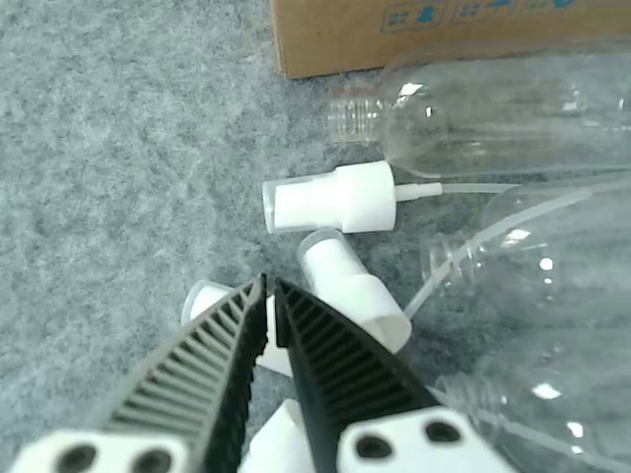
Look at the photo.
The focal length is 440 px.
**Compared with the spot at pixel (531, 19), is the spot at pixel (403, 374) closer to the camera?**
yep

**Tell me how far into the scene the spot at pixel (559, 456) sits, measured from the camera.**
Looks like 126 millimeters.

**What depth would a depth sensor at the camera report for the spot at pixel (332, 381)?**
It's 91 millimeters away.

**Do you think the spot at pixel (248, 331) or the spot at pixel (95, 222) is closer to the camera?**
It's the spot at pixel (248, 331).

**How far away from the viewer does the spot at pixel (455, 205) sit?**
About 150 millimeters from the camera.

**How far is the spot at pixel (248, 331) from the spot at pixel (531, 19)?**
About 141 millimeters, straight-line.

